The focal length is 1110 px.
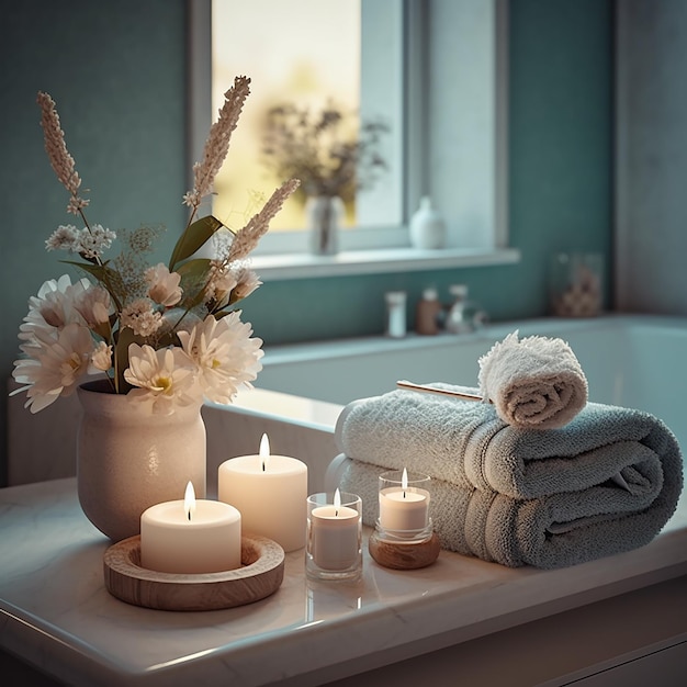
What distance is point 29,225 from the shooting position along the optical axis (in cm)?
212

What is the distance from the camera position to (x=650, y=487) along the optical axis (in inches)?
42.1

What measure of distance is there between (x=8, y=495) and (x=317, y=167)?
66.6 inches

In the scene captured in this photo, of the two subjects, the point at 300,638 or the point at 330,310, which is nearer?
the point at 300,638

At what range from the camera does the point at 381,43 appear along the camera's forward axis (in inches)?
118

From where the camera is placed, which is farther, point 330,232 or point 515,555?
point 330,232

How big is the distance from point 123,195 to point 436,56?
3.87ft

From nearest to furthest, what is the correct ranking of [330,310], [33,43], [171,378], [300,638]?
[300,638]
[171,378]
[33,43]
[330,310]

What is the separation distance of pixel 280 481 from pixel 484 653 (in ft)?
0.83

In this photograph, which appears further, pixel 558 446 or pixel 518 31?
pixel 518 31

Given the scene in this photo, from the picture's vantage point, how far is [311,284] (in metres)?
2.64

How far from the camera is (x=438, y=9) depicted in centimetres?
304

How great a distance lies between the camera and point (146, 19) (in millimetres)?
2254

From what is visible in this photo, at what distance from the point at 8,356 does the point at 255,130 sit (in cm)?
93

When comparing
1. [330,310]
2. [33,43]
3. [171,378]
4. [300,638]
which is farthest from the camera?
[330,310]

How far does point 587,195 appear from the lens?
10.7ft

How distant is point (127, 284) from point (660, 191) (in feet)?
7.99

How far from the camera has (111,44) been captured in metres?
2.21

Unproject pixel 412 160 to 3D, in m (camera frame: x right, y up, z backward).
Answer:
(0.19, 0.51, -3.09)

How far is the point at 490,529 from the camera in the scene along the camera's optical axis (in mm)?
1020

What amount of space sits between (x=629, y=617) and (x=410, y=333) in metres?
1.73

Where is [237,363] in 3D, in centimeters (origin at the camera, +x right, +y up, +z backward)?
(-10, -2, -106)

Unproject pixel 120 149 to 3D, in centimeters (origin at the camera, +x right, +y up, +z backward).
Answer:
(-45, 39, -224)
